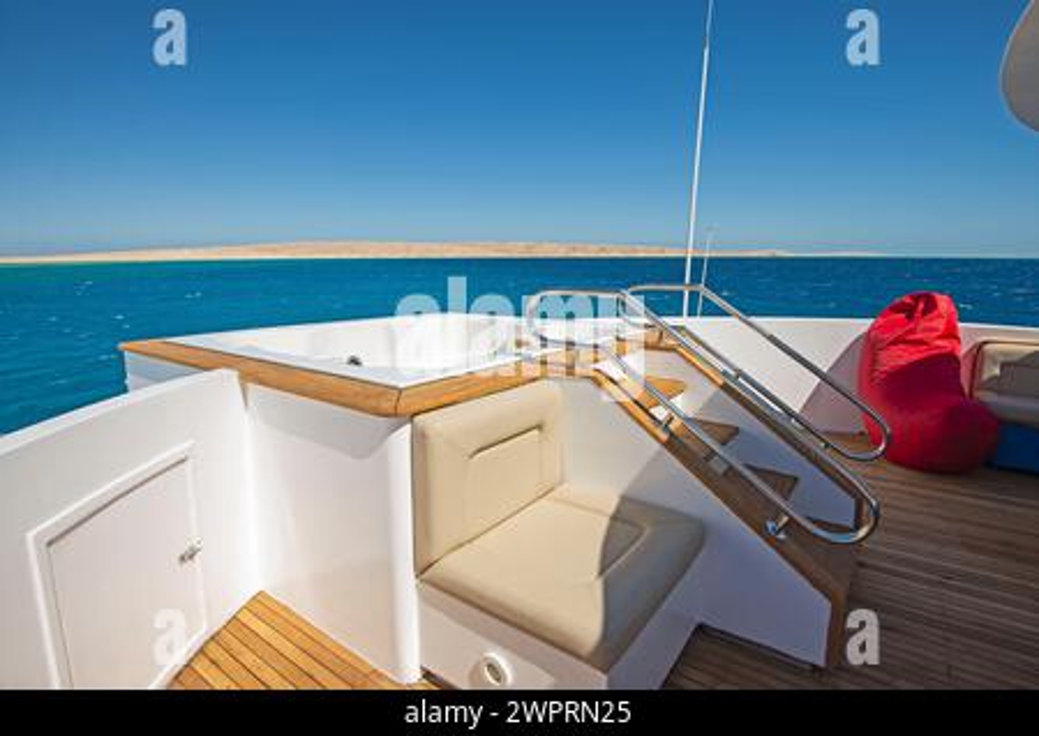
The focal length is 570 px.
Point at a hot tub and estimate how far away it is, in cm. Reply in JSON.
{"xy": [382, 347], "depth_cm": 339.2}
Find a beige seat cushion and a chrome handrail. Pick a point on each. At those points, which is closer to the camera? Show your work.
Beige seat cushion: pixel (576, 571), depth ≈ 147.2 cm
Chrome handrail: pixel (696, 427), depth ≈ 164.6 cm
Compare the depths: 147.2 < 164.6
Closer: beige seat cushion
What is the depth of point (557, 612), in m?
1.31
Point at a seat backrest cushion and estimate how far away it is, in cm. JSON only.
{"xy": [483, 464], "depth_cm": 160.7}
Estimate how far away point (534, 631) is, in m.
1.31
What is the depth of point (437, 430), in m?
1.45
